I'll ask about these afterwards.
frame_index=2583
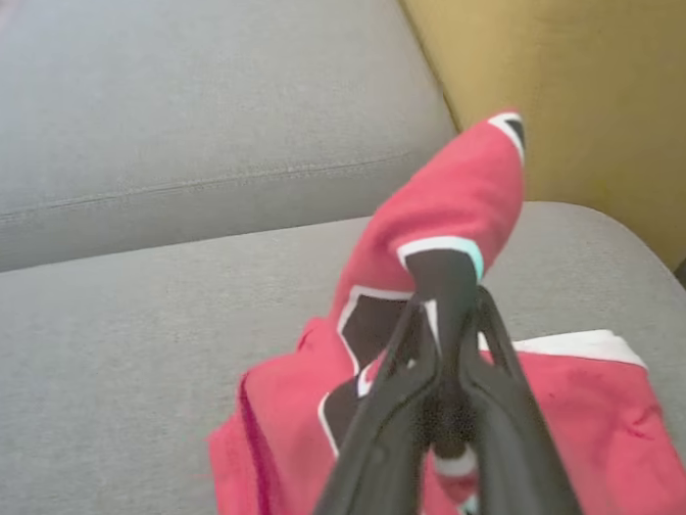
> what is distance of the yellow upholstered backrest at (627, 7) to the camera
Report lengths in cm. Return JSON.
{"result_cm": 34.2}
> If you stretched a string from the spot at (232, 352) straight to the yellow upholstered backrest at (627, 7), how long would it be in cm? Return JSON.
{"result_cm": 36.8}
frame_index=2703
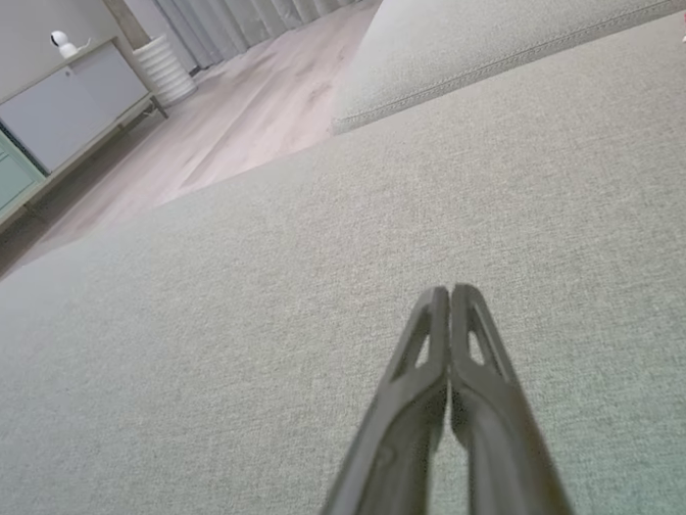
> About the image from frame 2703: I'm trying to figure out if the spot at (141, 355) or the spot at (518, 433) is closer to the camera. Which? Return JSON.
{"result": "spot at (518, 433)"}
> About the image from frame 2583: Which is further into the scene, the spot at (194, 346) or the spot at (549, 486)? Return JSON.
{"result": "spot at (194, 346)"}
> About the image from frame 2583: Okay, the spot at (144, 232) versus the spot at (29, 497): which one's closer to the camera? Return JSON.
{"result": "spot at (29, 497)"}
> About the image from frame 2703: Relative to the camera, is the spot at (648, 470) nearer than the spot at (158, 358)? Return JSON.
{"result": true}
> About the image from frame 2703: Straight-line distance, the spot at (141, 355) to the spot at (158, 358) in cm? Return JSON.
{"result_cm": 2.0}
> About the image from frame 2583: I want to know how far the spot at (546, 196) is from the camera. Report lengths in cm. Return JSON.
{"result_cm": 48.5}
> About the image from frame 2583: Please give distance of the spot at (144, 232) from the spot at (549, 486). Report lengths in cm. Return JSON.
{"result_cm": 50.4}
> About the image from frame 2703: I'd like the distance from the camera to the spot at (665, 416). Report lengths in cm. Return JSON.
{"result_cm": 14.7}
